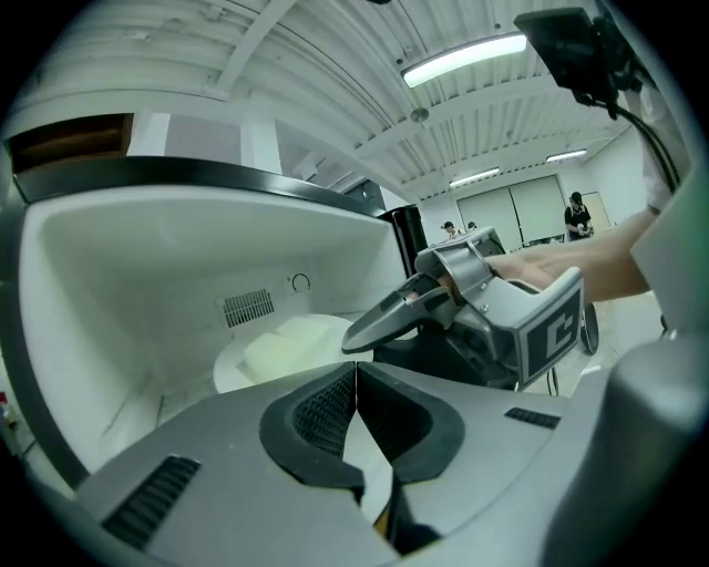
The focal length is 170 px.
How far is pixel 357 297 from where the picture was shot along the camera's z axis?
0.358 metres

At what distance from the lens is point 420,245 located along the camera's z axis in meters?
0.290

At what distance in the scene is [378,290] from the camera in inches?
12.85

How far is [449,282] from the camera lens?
13.8 centimetres

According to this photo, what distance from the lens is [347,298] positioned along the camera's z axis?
37.3cm

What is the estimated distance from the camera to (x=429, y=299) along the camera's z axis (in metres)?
0.134

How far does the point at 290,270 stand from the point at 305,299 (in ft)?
0.234

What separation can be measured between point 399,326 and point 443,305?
42 mm

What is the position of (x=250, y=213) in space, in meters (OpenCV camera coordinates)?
(-0.080, -0.054, 0.111)

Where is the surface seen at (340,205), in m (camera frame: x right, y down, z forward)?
(-0.016, -0.086, 0.174)

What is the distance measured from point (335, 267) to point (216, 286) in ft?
0.764

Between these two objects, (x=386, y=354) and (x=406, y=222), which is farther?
(x=406, y=222)

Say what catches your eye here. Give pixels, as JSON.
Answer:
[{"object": "pale block", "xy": [290, 344]}]

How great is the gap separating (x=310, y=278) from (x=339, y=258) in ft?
0.286

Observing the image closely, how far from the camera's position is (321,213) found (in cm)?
15.4

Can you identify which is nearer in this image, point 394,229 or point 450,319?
point 450,319

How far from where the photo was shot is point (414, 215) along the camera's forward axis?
278mm

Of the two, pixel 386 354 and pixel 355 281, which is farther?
pixel 355 281
